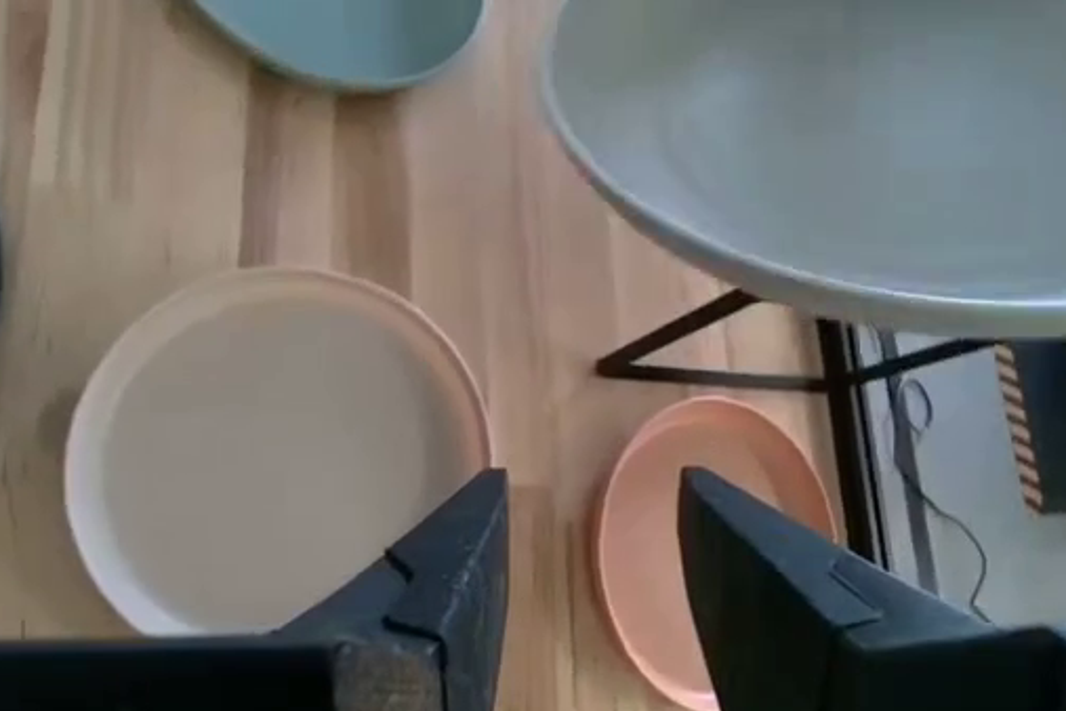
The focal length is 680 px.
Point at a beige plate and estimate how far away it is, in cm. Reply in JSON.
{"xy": [278, 430], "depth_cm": 32.6}
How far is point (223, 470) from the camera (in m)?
0.311
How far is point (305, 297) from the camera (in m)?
0.343
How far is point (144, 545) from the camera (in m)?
0.289
